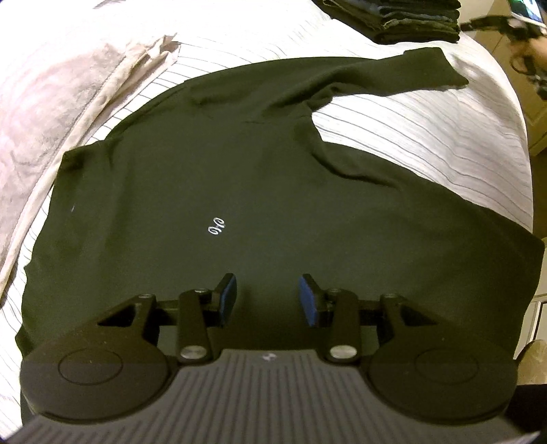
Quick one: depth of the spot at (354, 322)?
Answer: approx. 0.079 meters
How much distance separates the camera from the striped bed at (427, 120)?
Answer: approx. 0.249 meters
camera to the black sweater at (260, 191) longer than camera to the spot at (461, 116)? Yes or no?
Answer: no
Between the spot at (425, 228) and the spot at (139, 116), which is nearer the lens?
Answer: the spot at (425, 228)
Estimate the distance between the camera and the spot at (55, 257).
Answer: approx. 0.196 meters
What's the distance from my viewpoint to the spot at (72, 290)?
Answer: approx. 0.187 meters
